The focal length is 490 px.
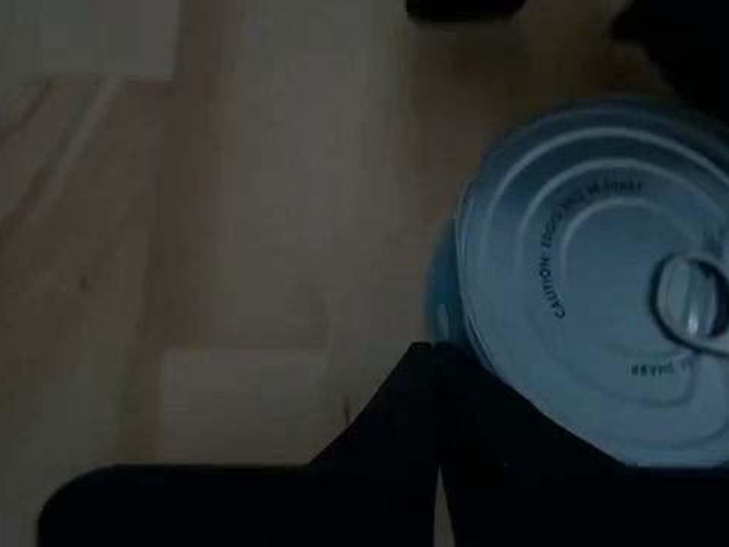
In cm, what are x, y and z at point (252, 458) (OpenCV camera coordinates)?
(-2.6, 4.3, 11.7)

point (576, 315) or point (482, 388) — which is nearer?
point (482, 388)

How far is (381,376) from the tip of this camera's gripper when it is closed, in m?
0.020

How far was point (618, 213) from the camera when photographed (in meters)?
0.108

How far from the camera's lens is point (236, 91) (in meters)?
0.145

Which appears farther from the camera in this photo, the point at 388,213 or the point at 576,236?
the point at 388,213

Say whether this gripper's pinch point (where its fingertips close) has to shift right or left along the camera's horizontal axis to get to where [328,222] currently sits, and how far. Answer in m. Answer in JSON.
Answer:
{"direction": "left", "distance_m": 0.025}

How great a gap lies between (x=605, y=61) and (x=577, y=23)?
0.016 meters

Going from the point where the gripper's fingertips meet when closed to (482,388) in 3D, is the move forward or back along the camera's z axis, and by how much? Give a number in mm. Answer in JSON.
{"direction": "back", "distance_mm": 29}

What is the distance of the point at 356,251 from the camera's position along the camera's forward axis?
13.3 centimetres

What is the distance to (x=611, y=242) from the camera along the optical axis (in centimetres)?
10.7

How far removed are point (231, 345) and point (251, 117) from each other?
0.065m

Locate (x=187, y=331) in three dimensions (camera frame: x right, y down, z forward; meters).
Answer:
(-0.044, 0.015, 0.124)

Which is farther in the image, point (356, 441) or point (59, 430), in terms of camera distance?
point (59, 430)

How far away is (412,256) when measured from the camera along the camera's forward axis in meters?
0.133

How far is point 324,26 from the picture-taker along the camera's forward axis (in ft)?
0.503

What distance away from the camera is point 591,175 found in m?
0.108

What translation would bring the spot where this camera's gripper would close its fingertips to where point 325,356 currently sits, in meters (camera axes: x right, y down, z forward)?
(-0.025, 0.002, 0.016)

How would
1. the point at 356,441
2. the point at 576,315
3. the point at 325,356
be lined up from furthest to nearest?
the point at 325,356 → the point at 576,315 → the point at 356,441

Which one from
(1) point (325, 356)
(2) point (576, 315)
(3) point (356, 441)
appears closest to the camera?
(3) point (356, 441)

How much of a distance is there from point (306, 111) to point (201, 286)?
58mm

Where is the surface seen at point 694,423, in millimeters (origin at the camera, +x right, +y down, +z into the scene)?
(68, 31, 98)

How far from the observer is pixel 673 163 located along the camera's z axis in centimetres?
10.8

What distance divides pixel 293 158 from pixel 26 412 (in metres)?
0.090

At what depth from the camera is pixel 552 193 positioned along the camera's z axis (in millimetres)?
108

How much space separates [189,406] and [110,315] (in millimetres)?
31
